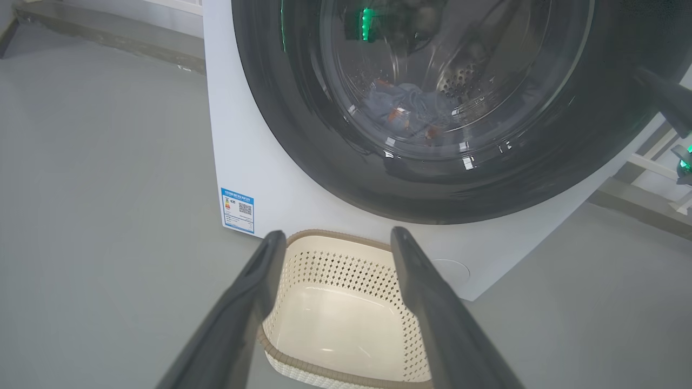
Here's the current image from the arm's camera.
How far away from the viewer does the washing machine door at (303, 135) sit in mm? Approximately 345 millimeters.
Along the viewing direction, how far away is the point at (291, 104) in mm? Approximately 327 millimeters.
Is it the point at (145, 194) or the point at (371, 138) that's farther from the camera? The point at (145, 194).
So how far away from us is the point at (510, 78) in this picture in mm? Approximately 308 millimeters.
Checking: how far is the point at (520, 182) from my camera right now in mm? Approximately 321 millimeters.
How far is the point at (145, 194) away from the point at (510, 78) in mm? Approximately 689 millimeters.
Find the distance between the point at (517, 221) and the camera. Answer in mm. Approximately 401 millimeters.
